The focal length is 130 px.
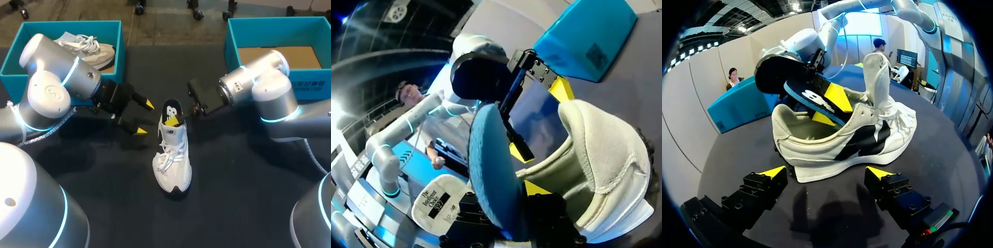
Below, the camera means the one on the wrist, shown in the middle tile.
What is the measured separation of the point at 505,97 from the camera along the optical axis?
20.3 cm

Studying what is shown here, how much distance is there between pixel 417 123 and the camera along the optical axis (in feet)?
1.856

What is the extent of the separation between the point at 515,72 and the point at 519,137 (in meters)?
0.094

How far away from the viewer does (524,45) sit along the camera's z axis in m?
1.417

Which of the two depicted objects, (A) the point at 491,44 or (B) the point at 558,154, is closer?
(B) the point at 558,154

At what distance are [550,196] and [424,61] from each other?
17.539 ft

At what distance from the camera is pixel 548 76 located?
0.401 ft

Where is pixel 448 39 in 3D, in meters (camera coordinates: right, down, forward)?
(-2.017, -3.363, 4.089)

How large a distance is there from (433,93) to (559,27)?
66.1 cm

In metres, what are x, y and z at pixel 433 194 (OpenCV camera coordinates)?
(-0.071, 0.073, 0.113)

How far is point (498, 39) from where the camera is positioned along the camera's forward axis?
1460 millimetres

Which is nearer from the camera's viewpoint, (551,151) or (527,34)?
(551,151)

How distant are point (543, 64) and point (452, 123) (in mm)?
940

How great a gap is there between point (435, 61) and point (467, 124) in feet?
15.442

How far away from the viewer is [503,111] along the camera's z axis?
21.5 cm

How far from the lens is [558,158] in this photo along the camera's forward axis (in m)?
0.095

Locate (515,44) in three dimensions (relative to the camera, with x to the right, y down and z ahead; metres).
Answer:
(0.207, -1.032, 1.441)

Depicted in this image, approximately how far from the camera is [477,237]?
47 millimetres

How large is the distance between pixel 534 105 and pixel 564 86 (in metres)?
0.394

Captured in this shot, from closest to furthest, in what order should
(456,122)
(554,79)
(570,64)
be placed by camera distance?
(554,79), (570,64), (456,122)

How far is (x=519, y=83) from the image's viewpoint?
0.598 feet

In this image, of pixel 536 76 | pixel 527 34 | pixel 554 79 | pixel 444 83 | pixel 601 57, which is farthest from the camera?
pixel 444 83
